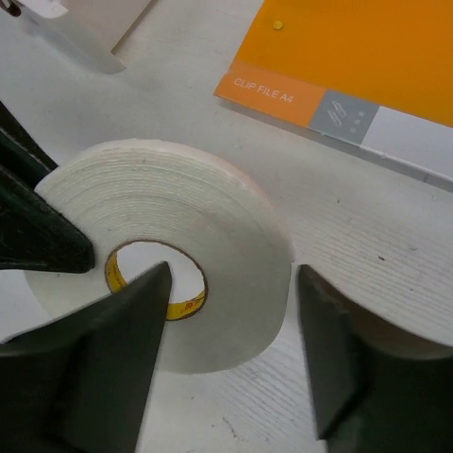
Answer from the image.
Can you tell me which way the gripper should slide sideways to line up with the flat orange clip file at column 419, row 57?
right

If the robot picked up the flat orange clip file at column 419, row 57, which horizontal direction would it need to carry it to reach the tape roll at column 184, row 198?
left

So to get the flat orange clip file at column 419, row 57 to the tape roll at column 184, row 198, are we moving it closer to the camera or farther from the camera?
closer

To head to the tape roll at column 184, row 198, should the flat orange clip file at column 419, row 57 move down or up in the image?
down

